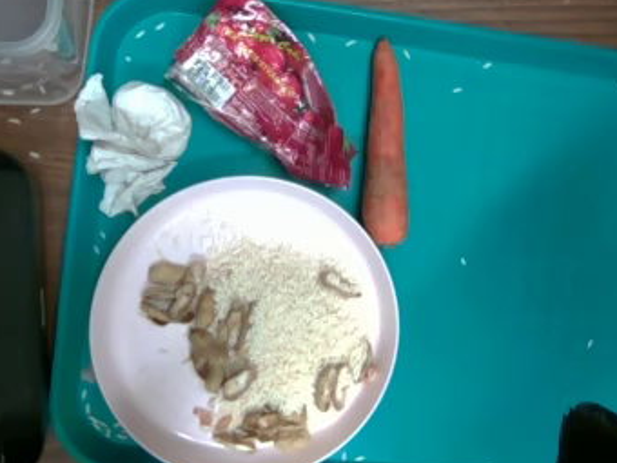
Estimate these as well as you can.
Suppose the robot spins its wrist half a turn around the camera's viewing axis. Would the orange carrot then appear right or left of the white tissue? Left
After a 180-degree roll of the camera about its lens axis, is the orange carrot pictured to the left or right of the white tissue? Left
